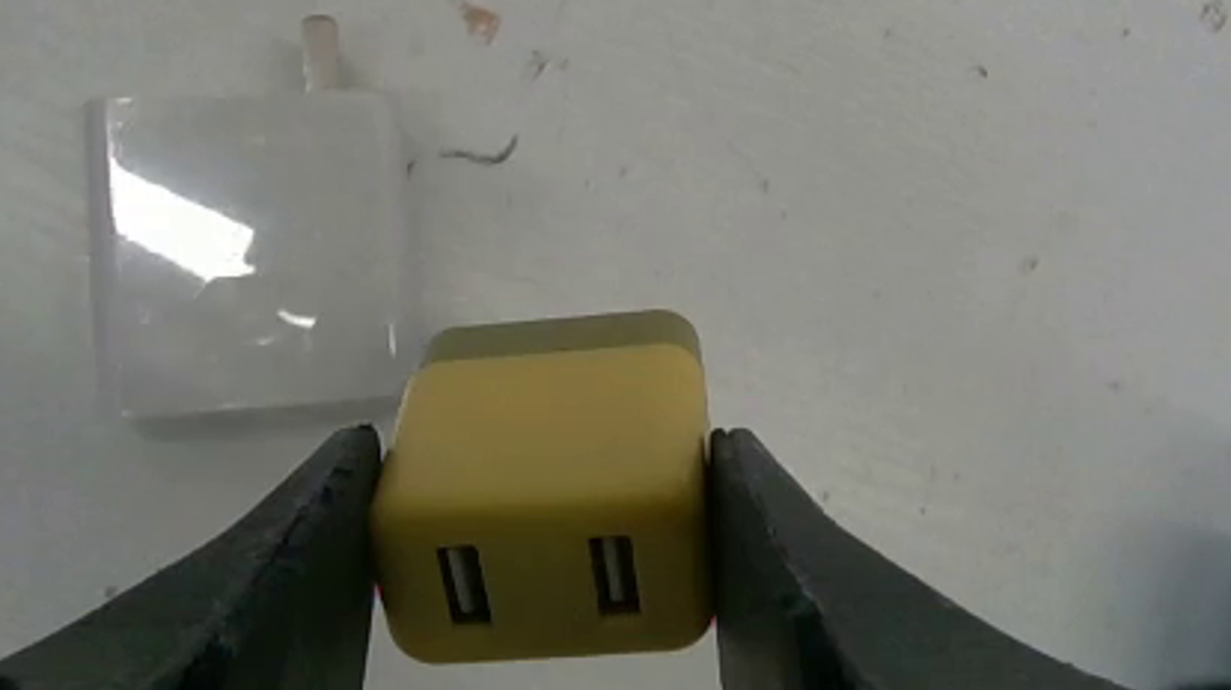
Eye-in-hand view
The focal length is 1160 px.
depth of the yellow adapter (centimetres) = 12.9
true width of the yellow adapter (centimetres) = 3.7
